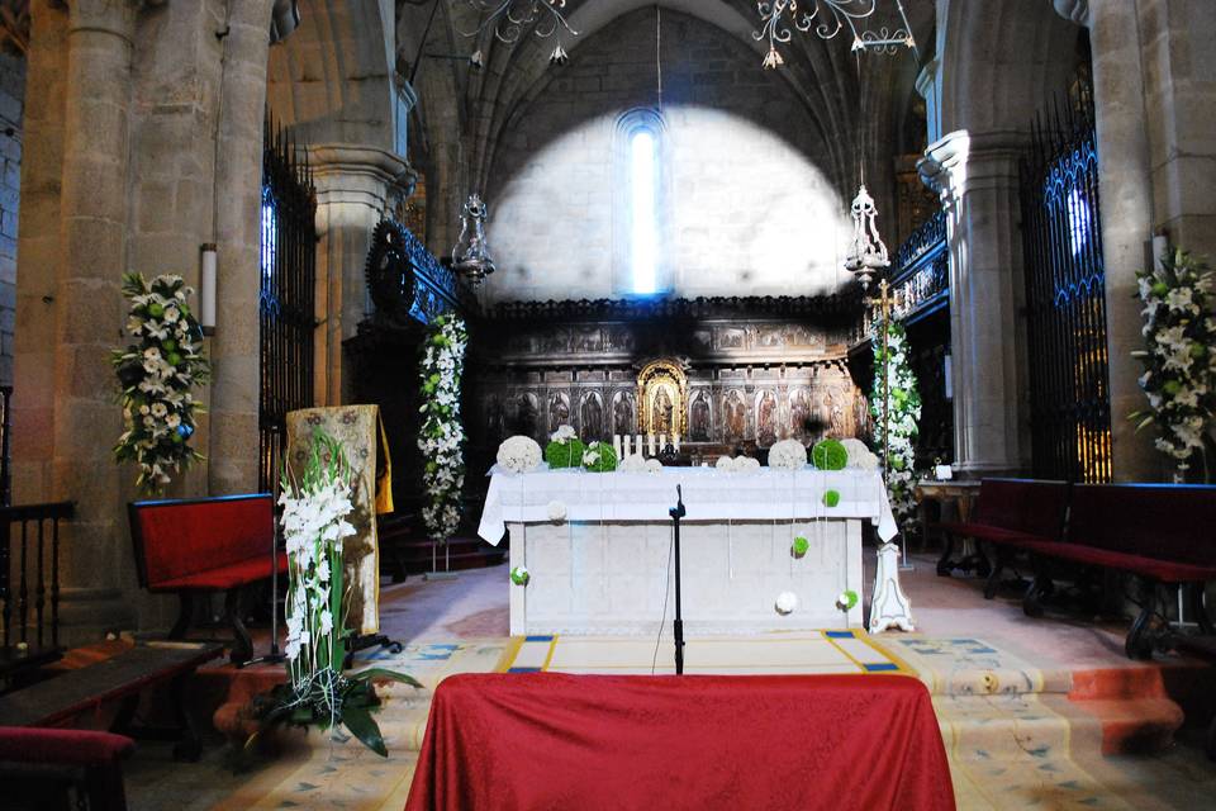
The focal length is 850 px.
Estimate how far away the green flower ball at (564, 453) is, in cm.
610.5
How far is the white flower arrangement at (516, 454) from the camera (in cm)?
577.7
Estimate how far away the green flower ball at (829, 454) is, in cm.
573.0
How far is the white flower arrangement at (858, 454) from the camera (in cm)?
577.0
